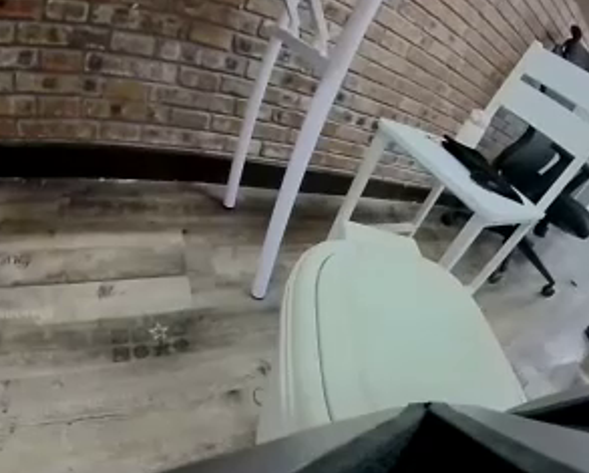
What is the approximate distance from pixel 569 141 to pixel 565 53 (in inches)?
27.11

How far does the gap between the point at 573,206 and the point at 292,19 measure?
1.136 m

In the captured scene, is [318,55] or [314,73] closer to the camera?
[318,55]

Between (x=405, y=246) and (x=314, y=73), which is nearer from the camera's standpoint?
(x=405, y=246)

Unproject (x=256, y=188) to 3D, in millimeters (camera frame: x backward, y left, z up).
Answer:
(-1072, 132, 162)

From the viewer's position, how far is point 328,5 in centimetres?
73.2

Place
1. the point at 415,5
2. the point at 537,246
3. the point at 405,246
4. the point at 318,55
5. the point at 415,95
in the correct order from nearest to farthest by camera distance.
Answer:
the point at 405,246 → the point at 318,55 → the point at 415,5 → the point at 415,95 → the point at 537,246

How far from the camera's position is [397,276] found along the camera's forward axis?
0.285m

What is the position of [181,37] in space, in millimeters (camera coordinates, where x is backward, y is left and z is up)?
(-714, 309, 478)

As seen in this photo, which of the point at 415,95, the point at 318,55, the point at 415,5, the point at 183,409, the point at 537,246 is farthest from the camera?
the point at 537,246

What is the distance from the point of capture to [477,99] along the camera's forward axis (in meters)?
1.068

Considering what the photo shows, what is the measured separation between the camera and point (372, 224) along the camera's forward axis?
1.124 metres

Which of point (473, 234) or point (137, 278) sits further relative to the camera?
point (137, 278)

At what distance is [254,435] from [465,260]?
1.041 metres

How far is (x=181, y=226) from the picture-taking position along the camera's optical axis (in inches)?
32.84

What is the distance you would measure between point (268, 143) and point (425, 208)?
0.592 m

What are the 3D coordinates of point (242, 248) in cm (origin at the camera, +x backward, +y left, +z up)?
(-83.3, 13.7, -3.1)

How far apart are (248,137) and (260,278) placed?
37.6 cm

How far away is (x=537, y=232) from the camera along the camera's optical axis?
3.568 ft

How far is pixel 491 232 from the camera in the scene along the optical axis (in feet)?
4.602

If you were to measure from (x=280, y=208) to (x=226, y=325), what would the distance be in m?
0.271

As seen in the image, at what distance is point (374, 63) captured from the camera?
88.2 centimetres

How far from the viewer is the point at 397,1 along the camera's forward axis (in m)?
0.745
